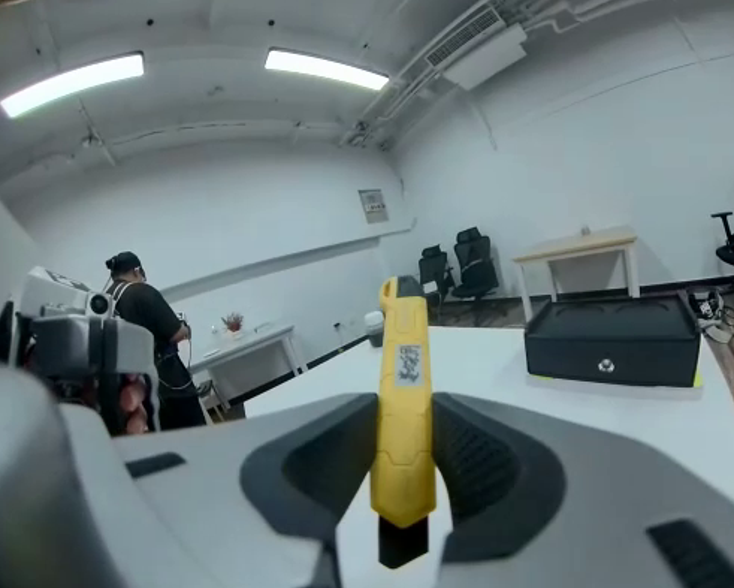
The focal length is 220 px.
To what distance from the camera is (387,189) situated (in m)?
3.68

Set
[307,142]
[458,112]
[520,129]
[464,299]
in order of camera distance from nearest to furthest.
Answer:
[520,129], [458,112], [307,142], [464,299]

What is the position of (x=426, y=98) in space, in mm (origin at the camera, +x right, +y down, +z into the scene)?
(783, -2858, 2529)

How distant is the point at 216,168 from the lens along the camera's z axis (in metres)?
2.35

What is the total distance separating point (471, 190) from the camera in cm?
270.7

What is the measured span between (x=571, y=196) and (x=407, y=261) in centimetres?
267.0

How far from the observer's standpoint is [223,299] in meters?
2.53

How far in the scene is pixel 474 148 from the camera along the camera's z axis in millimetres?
2441

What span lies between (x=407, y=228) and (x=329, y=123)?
6.942 feet

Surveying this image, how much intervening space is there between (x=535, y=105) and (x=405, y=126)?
2072 millimetres

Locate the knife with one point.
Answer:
(405, 394)

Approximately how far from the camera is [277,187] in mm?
2764

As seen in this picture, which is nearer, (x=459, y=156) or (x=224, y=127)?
(x=224, y=127)

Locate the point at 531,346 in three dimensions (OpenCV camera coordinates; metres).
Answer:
(0.246, 0.083, 0.282)

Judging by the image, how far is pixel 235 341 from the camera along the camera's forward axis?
6.556 ft

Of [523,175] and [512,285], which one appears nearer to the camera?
[523,175]

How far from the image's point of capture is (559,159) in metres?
1.67

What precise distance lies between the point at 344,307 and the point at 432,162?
8.593 feet
